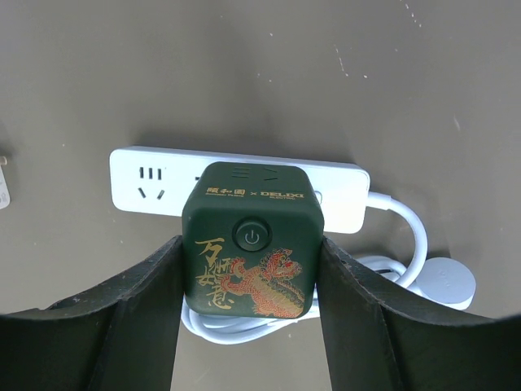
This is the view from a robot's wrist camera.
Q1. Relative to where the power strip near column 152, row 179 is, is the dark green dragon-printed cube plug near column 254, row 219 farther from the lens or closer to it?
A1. Closer.

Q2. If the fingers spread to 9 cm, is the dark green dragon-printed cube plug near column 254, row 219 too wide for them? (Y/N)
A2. N.

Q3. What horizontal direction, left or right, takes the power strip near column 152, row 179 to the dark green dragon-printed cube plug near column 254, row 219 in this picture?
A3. Right.

